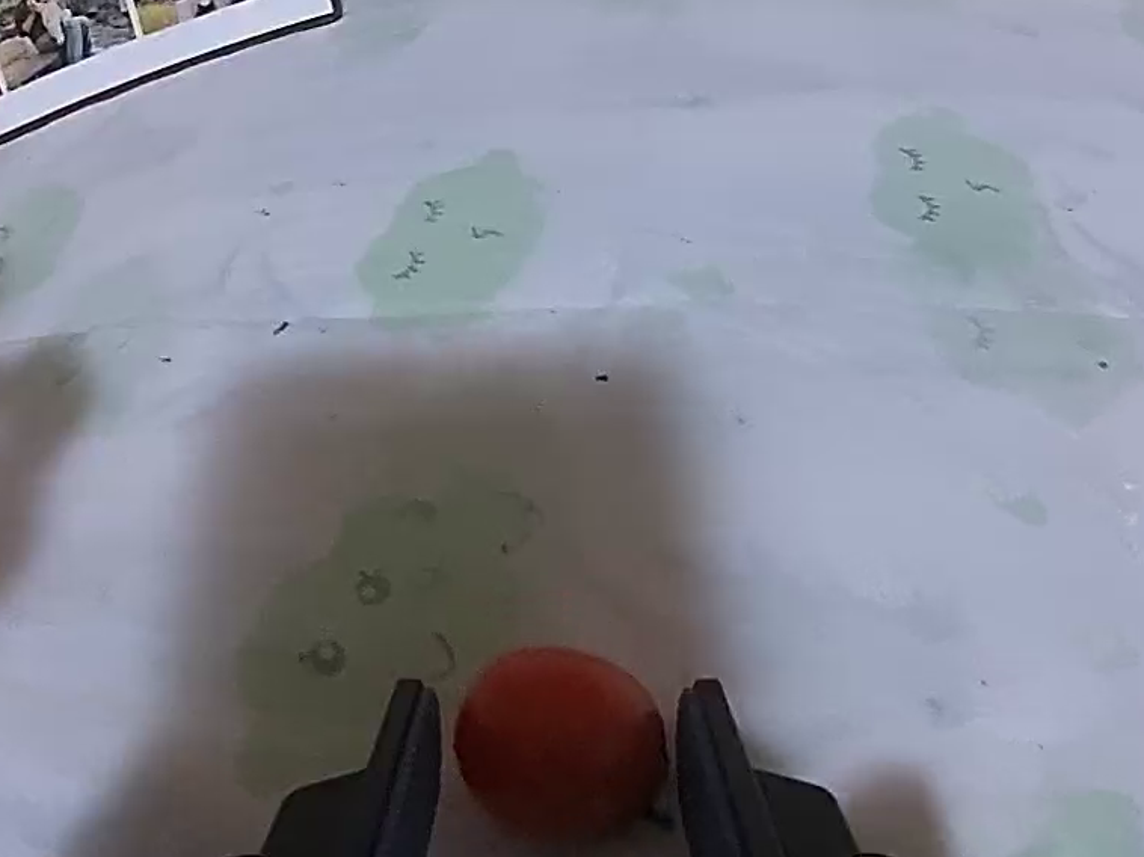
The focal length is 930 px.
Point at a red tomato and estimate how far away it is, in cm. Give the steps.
Position in the image: (563, 744)
Endpoints: (455, 744), (664, 744)
Size in the image = 664 − 455 = 209 px
Physical size ≈ 2.6 cm
Depth = focal length × physical size / size in the image = 930 × 2.6 / 209 = 11.6 cm
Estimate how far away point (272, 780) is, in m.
0.134
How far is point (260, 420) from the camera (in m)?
0.186
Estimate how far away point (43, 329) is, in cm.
22.6
